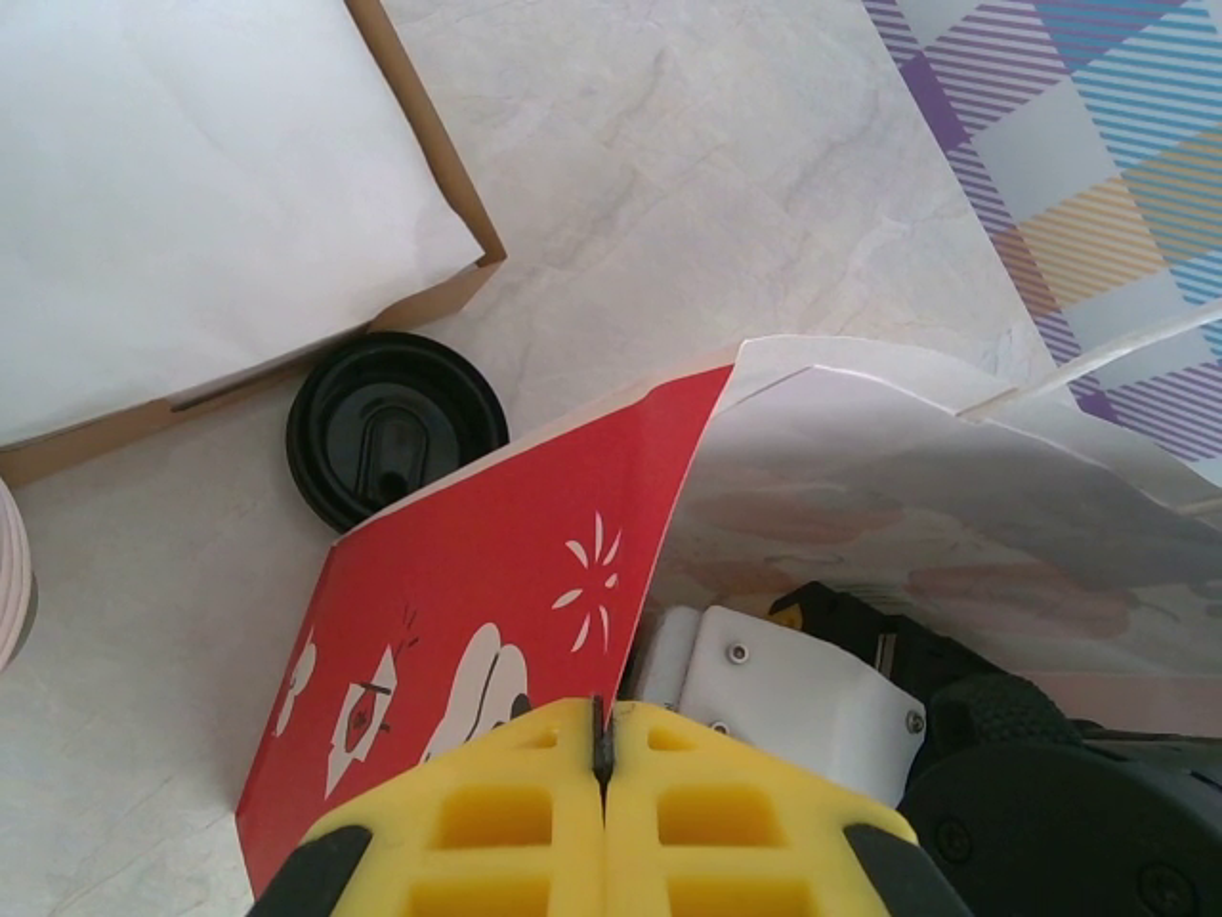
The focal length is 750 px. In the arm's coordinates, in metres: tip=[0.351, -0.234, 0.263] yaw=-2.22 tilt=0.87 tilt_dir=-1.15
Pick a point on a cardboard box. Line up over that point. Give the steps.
Cardboard box: pixel (31, 459)
Spot straight below the gripper: (463, 725)
Gap right in the picture ~ -0.098 m
Gap up in the picture ~ 0.079 m
Picture right, in the arm's axes = (cos(yaw), sin(yaw)) = (cos(-2.22), sin(-2.22)) = (-0.605, -0.797)
Picture up, in the arm's axes = (-sin(yaw), cos(yaw)) = (0.797, -0.605)
Move = gap right * picture right + gap up * picture up = -0.098 * (-0.605, -0.797) + 0.079 * (0.797, -0.605) = (0.122, 0.030) m
Goal = tip + move = (0.351, -0.234) + (0.122, 0.030) = (0.473, -0.204) m
Distance to move = sqrt(0.122**2 + 0.030**2) = 0.126 m
Lined up to begin with (within 0.02 m)? 0.126 >= 0.02, so no
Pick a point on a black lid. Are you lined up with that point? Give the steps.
Black lid: pixel (392, 411)
Spot straight below the gripper: (463, 725)
Gap right in the picture ~ 0.023 m (as if seen from straight overhead; perspective puts the point's pixel left of the landing spot)
Gap up in the picture ~ 0.119 m
Picture right, in the arm's axes = (cos(yaw), sin(yaw)) = (cos(-2.22), sin(-2.22)) = (-0.605, -0.797)
Picture up, in the arm's axes = (-sin(yaw), cos(yaw)) = (0.797, -0.605)
Move = gap right * picture right + gap up * picture up = 0.023 * (-0.605, -0.797) + 0.119 * (0.797, -0.605) = (0.081, -0.090) m
Goal = tip + move = (0.351, -0.234) + (0.081, -0.090) = (0.432, -0.324) m
Distance to move = sqrt(0.081**2 + (-0.090)**2) = 0.121 m
Lined up (within 0.02 m)? 0.121 >= 0.02, so no
